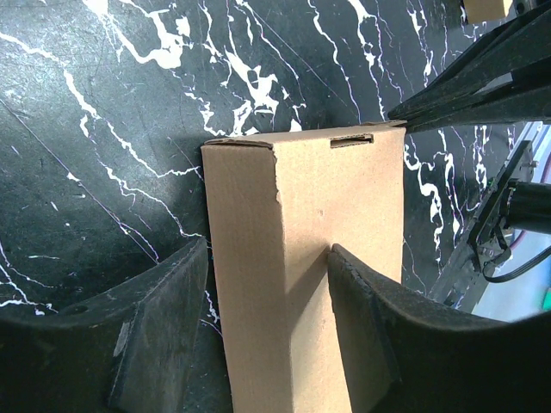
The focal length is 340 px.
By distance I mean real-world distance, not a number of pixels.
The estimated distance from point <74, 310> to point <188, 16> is 13 centimetres.
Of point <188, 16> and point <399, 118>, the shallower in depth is point <188, 16>.
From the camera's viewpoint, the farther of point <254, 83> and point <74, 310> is point <254, 83>.
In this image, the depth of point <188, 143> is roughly 16 centimetres.
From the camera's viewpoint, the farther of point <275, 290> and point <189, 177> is point <189, 177>.
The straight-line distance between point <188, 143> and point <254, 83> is 5 centimetres.
